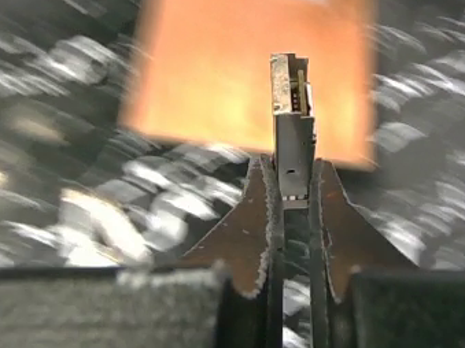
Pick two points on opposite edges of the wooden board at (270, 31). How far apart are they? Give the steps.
Actual span: about 24.3 cm
Endpoints: (145, 8), (372, 50)
Span in the image = sqrt((372 - 145)^2 + (50 - 8)^2) = 231 px
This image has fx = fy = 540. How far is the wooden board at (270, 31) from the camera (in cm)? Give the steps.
Distance = focal length * actual span / span in the image = 540 * 24.3 / 231 = 56.8 cm
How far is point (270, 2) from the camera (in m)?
0.563
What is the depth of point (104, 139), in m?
0.480
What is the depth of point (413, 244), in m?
0.527
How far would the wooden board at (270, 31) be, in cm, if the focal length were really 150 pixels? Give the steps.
Distance = focal length * actual span / span in the image = 150 * 24.3 / 231 = 15.8 cm
